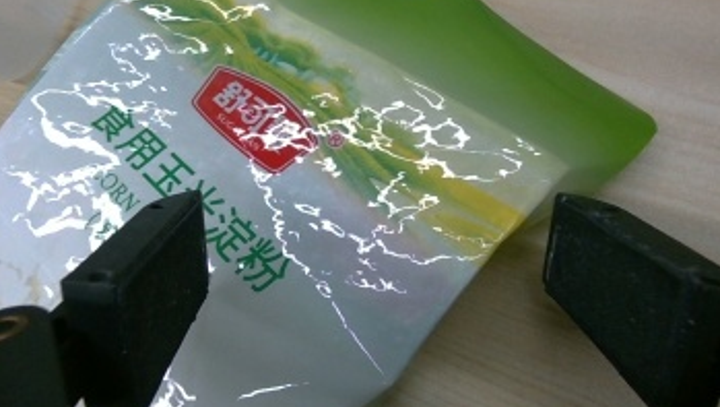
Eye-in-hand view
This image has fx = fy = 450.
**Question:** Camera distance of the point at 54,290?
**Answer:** 10.2 centimeters or so.

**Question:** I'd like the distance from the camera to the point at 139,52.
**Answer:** 12.6 centimeters or so.

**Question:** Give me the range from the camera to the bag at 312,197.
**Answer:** About 10.9 centimeters.

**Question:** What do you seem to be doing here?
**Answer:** Reaching to grasp a bag

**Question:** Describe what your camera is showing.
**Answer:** A shiny silver and green bag of corn starch with Chinese writing and a red logo lies on a light wood-look surface, with two black gripper fingers in the foreground.

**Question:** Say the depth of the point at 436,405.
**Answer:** That's 11.6 centimeters.

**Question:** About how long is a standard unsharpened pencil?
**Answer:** About 19 centimetres

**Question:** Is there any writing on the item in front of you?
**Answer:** Yes, there is.

